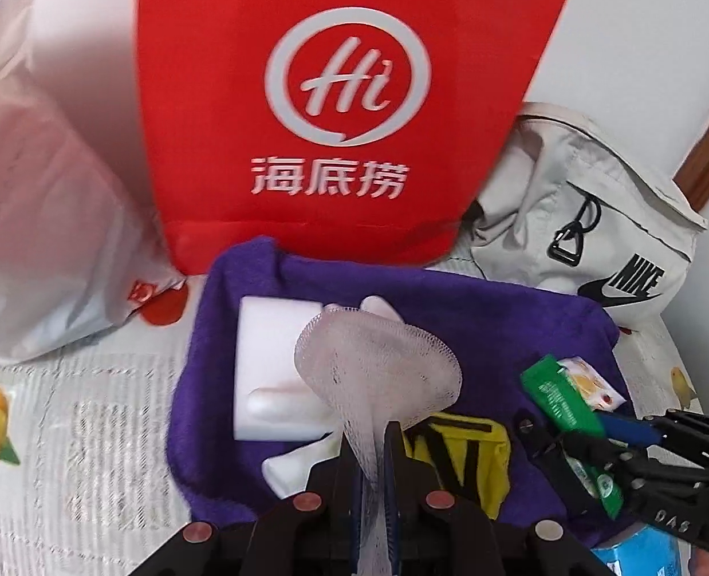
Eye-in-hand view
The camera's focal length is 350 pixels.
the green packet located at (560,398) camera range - 204 mm.
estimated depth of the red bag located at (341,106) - 174 mm.
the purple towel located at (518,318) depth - 278 mm.
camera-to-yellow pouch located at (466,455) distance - 176 mm.
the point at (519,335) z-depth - 276 mm.
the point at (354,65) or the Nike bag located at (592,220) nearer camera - The point at (354,65).
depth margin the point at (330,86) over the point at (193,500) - 38 mm.
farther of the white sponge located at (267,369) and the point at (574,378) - The point at (574,378).
